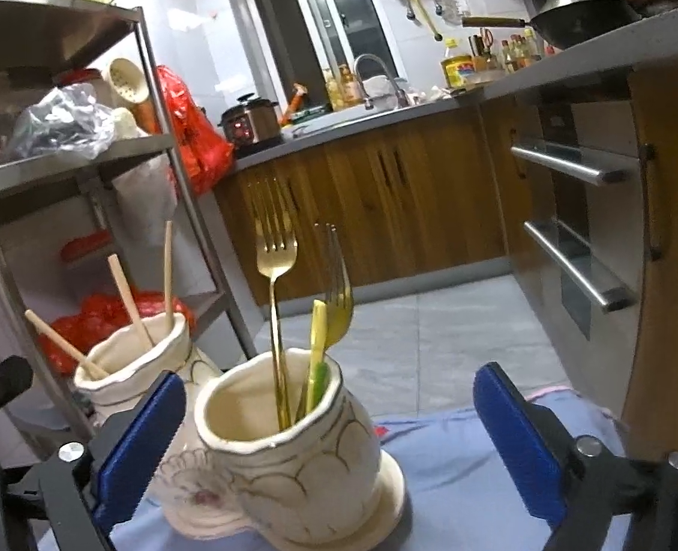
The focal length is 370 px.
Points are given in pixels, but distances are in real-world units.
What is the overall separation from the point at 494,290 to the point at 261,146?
119.2cm

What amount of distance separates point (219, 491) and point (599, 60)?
0.565 meters

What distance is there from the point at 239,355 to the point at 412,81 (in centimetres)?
160.4

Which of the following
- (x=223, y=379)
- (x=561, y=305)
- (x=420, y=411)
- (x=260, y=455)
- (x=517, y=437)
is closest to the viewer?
(x=517, y=437)

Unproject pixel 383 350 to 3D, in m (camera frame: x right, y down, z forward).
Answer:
(0.160, 0.269, 1.299)

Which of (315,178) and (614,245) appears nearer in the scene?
(614,245)

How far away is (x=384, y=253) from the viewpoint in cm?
157.2

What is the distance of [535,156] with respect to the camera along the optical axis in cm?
66.9

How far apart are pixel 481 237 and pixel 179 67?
1587 millimetres

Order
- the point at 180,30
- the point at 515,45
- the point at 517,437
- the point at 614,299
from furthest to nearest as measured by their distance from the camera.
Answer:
the point at 180,30, the point at 515,45, the point at 614,299, the point at 517,437

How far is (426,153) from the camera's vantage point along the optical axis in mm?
1373

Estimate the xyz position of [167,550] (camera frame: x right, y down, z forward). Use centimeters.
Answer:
(-12.5, 20.4, 19.6)

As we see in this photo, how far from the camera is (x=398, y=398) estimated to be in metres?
1.048

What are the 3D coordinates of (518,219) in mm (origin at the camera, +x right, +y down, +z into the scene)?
(607, -185, 1136)

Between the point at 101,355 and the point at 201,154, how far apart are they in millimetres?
1269

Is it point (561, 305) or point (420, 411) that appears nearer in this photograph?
point (561, 305)

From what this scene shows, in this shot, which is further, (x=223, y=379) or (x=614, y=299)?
(x=614, y=299)

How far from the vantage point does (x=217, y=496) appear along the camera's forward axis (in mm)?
172

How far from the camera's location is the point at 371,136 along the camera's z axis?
1.383 meters

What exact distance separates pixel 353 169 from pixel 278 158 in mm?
319

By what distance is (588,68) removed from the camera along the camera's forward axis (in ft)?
1.156

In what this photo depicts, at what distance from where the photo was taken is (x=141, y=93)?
1.080 meters

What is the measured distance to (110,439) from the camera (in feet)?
0.232
